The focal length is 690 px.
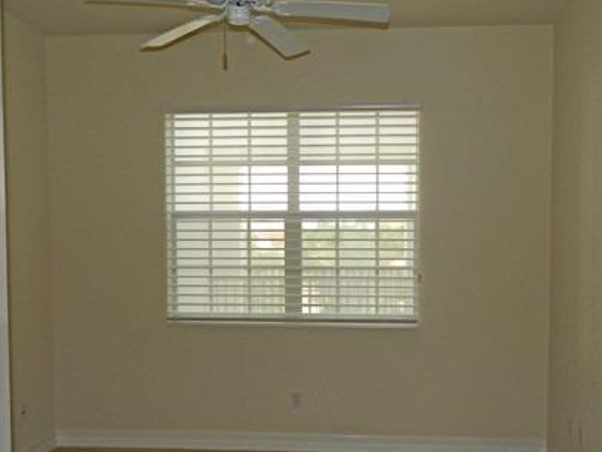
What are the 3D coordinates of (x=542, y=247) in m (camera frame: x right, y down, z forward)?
(1.63, 0.15, 4.59)

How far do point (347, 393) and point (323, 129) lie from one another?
6.03ft

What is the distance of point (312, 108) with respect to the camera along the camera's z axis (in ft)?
15.7

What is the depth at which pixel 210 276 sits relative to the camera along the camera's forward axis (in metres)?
4.87

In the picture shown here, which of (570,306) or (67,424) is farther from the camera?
(67,424)

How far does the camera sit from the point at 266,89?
4811mm

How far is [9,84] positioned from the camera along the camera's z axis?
446 cm

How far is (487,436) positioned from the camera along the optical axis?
15.2 feet

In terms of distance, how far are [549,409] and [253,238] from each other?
233 cm

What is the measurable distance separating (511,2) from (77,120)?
2997 mm

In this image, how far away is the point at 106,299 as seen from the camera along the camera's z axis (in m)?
4.92

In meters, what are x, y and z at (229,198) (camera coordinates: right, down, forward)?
(-0.50, -0.19, 4.87)

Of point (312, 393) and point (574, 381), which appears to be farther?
point (312, 393)

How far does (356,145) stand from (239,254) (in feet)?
3.65

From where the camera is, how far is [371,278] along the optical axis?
4.74 metres

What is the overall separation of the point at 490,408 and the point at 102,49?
3670 mm

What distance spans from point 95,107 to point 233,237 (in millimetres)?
1334

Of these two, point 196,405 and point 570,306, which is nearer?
point 570,306

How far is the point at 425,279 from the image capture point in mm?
4674

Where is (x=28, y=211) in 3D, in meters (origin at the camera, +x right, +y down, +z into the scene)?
(-1.82, -0.09, 4.67)

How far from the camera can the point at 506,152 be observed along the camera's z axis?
4.62 m
